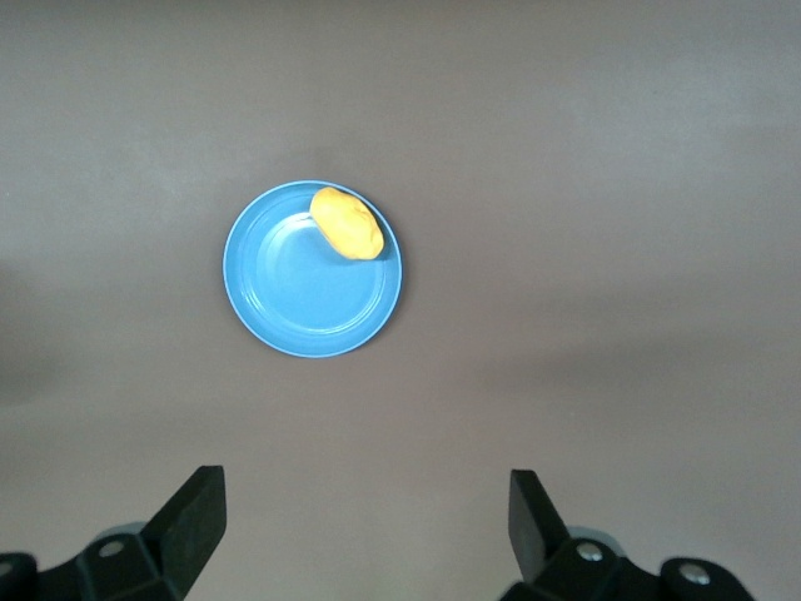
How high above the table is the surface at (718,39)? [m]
Around 0.000 m.
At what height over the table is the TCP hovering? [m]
Around 0.409 m.
